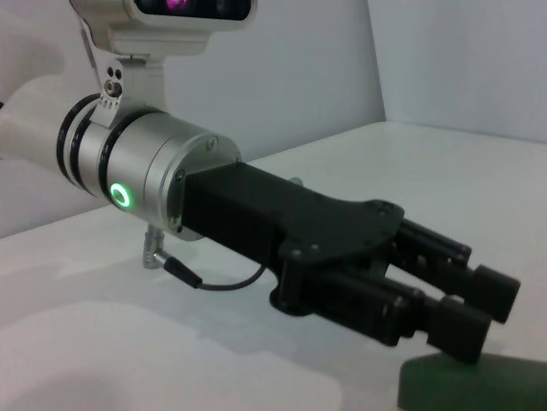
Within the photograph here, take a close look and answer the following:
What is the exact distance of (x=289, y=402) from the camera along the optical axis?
296mm

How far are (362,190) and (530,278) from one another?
252 millimetres

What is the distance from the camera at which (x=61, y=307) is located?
46.1 cm

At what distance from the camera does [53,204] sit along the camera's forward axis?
71.7 centimetres

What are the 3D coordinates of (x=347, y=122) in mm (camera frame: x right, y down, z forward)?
(112, -125, 869)

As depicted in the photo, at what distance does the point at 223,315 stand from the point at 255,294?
3.2 centimetres

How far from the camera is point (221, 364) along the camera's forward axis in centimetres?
34.2

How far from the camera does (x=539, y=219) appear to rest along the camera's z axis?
0.44 m

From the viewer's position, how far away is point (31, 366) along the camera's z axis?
1.252 ft

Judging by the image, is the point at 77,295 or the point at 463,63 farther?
the point at 463,63

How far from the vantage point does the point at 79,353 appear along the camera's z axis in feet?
1.26

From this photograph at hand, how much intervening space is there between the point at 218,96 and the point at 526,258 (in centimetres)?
48.8

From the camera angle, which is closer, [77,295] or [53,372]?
[53,372]

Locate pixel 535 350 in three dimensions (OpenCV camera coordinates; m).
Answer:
(0.135, 0.074, 0.298)

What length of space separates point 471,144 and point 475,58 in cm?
10.1

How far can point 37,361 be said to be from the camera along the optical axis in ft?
1.26

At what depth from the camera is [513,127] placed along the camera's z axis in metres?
0.66

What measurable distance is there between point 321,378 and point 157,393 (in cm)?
9.2

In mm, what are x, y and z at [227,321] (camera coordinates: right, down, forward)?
(-30, 77, 388)

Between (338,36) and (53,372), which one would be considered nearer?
(53,372)

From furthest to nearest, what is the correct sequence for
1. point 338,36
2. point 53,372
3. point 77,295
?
point 338,36 → point 77,295 → point 53,372

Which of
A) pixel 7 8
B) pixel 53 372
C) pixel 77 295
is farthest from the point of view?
pixel 7 8

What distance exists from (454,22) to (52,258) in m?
0.52
